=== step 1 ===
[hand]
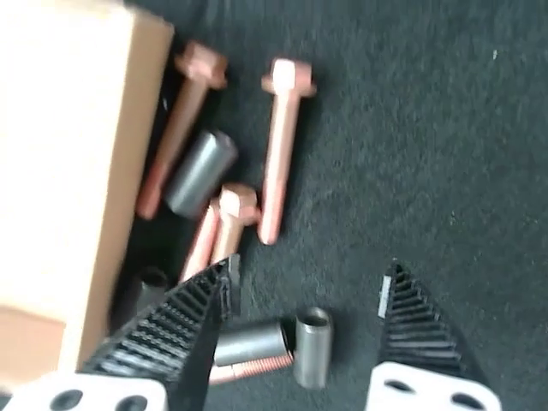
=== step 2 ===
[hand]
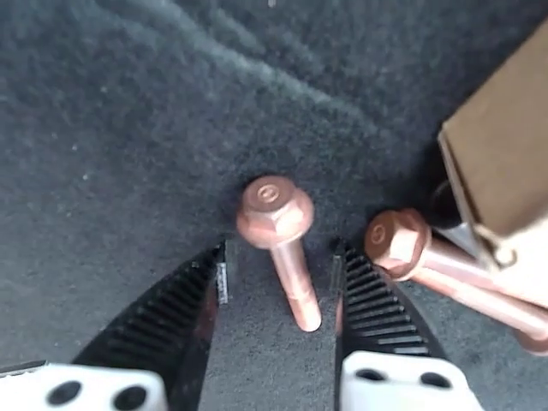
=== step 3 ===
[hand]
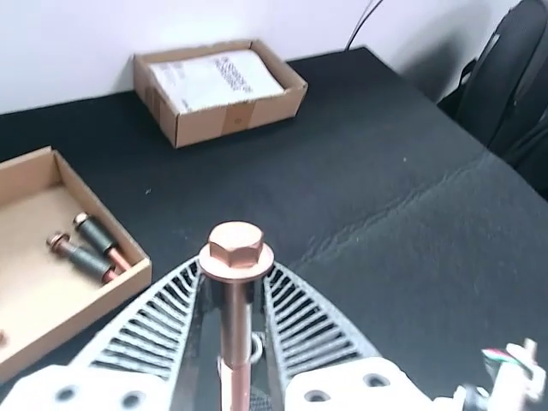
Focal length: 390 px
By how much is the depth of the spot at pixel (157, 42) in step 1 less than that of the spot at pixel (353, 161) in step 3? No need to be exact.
41 centimetres.
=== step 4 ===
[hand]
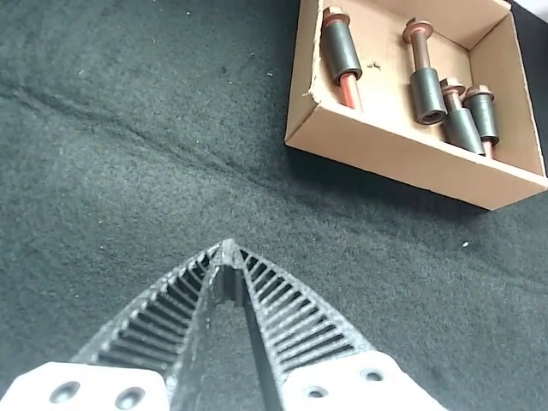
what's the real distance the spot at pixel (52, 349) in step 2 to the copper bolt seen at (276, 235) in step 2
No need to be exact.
16 centimetres.
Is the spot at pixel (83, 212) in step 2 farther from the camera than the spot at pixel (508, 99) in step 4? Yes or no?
No.
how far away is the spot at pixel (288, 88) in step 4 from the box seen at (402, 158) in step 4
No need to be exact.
7 centimetres.
